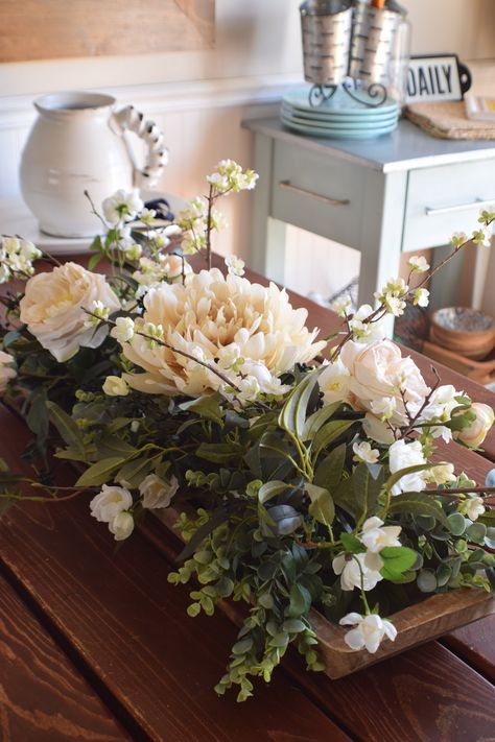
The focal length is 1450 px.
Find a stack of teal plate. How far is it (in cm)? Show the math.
Position in the image: (338, 115)
Endpoints: (281, 112), (398, 119)
Size in pixels = √((398 - 281)² + (119 - 112)²) = 117 px
Physical size ≈ 25.3 cm
Depth = focal length × physical size / size in pixels = 1450 × 25.3 / 117 = 313.5 cm
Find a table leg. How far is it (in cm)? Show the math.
Position in the image: (380, 234)
Endpoints: (386, 173), (386, 332)
Size in pixels = 332 - 173 = 159 px
Physical size ≈ 33.6 cm
Depth = focal length × physical size / size in pixels = 1450 × 33.6 / 159 = 306.4 cm
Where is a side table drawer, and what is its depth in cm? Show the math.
Position in the image: (316, 192)
Endpoints: (275, 156), (359, 230)
Size in pixels = √((359 - 275)² + (230 - 156)²) = 112 px
Physical size ≈ 24.8 cm
Depth = focal length × physical size / size in pixels = 1450 × 24.8 / 112 = 321.1 cm
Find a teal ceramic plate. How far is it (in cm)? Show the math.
Position in the image: (339, 132)
Endpoints: (282, 122), (392, 130)
Size in pixels = √((392 - 282)² + (130 - 122)²) = 110 px
Physical size ≈ 23.7 cm
Depth = focal length × physical size / size in pixels = 1450 × 23.7 / 110 = 312.4 cm
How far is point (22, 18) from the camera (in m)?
2.877
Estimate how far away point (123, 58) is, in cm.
305.3
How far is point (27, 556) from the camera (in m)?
1.928
